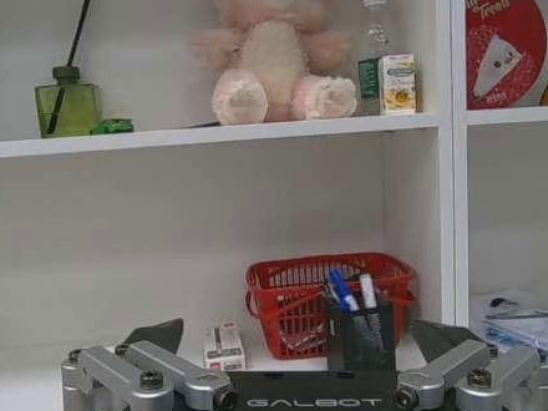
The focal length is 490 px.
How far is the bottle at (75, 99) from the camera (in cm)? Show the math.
Real size ≈ 9.5 cm
Endpoints: (38, 104), (98, 97)
Apparent size = sqrt((98 - 38)^2 + (104 - 97)^2) = 60 px
Depth = focal length * real size / apparent size = 490 * 9.5 / 60 = 77.6 cm
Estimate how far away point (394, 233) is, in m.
0.837
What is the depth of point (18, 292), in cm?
83.9
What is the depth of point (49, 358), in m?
0.796
